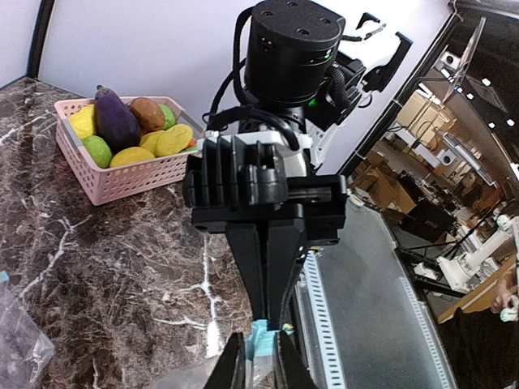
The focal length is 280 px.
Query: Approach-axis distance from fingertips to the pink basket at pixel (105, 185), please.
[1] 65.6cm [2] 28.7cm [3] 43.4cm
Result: [2]
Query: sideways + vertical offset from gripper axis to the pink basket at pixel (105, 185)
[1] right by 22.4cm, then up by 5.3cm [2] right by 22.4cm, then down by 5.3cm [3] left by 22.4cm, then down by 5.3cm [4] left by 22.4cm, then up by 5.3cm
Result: [3]
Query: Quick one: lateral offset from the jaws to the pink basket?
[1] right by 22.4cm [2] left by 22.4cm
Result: [2]
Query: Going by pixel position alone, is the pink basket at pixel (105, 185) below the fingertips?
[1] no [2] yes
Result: [1]
